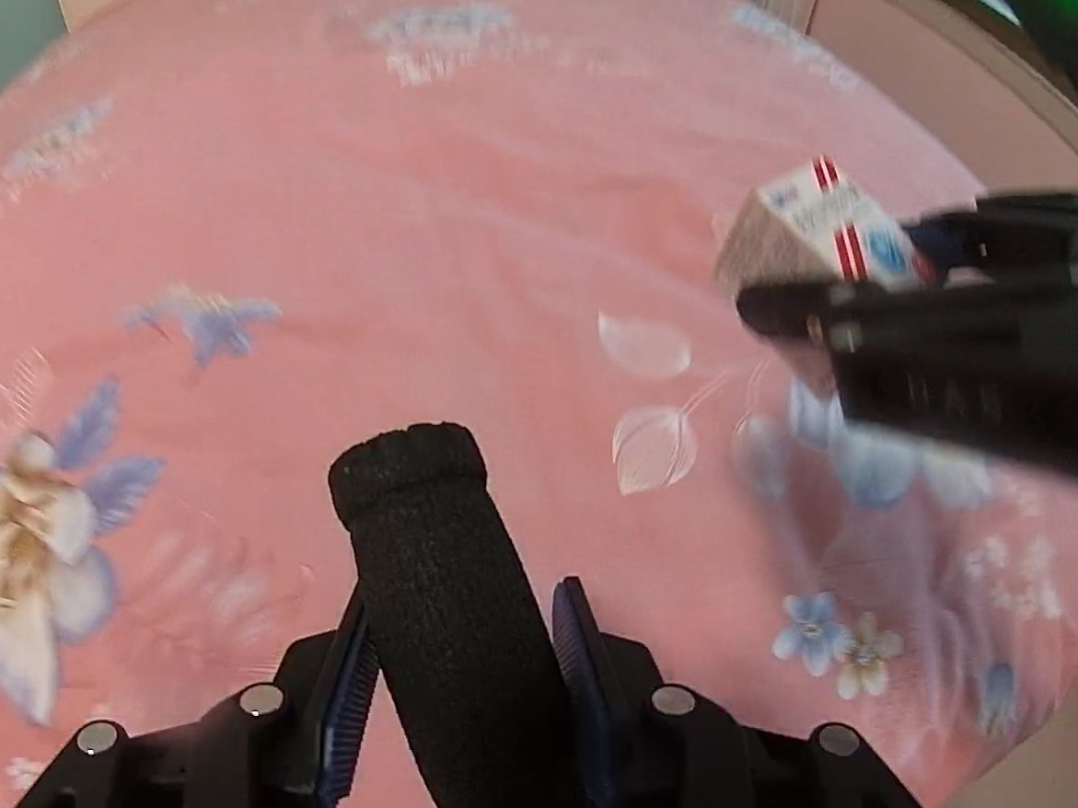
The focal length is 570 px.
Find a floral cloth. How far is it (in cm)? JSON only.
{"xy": [321, 195], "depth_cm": 41.8}
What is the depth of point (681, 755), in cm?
6.7
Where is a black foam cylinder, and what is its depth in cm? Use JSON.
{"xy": [455, 623], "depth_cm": 9.1}
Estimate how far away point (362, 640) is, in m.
0.097
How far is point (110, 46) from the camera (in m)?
0.819
